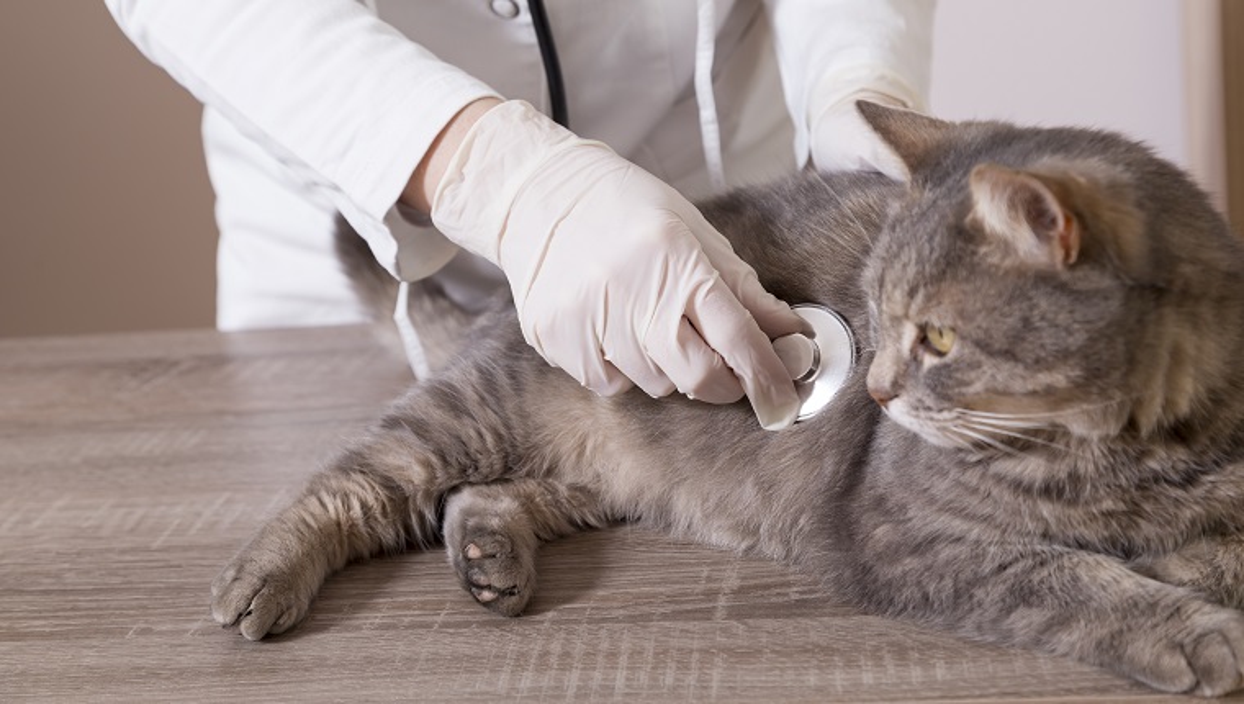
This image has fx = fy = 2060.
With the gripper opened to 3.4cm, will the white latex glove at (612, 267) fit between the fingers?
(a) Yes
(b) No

(b) No

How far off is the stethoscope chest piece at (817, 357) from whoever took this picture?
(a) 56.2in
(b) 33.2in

(b) 33.2in

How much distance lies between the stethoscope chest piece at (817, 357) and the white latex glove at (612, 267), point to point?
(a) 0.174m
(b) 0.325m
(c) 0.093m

(c) 0.093m

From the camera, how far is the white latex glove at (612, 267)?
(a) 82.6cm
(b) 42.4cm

(a) 82.6cm

